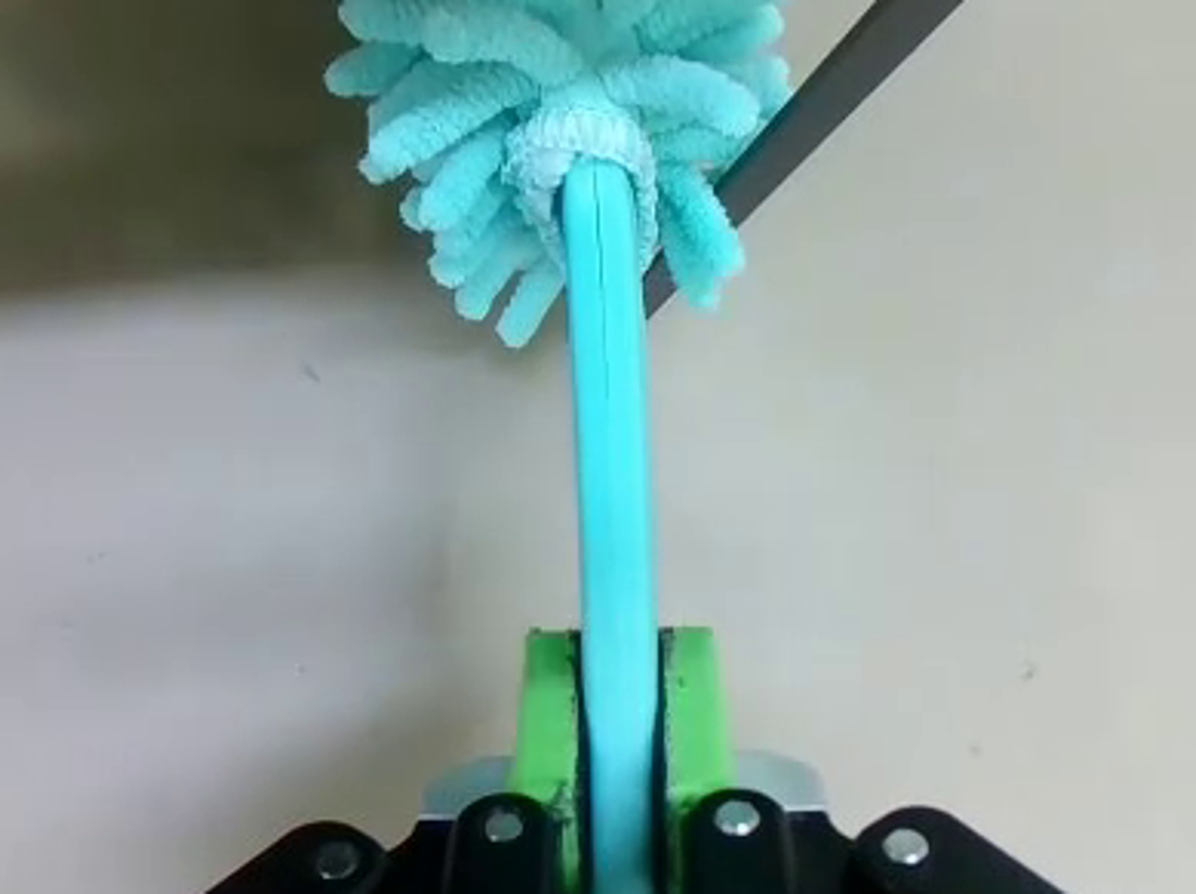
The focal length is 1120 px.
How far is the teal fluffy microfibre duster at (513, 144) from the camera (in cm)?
15.5
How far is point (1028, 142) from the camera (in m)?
0.276
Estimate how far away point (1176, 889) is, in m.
0.234
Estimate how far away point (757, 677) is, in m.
0.236
